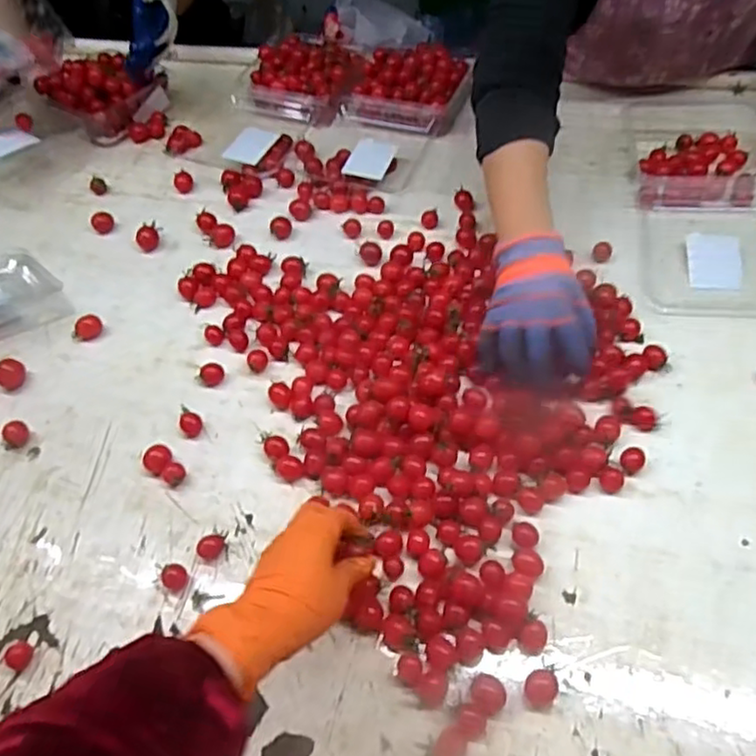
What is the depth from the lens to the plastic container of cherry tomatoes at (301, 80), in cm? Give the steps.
Edges: (258, 50), (361, 75)
Physical size across the view ≈ 16.3 cm
Apparent size = √((361 - 258)² + (75 - 50)²) = 106 px
Focal length ≈ 670 px
Depth = focal length × physical size / apparent size = 670 × 16.3 / 106 = 103.0 cm
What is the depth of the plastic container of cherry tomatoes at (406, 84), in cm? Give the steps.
Edges: (344, 99), (467, 99)
Physical size across the view ≈ 18.3 cm
Apparent size = 467 - 344 = 123 px
Depth = focal length × physical size / apparent size = 670 × 18.3 / 123 = 99.7 cm
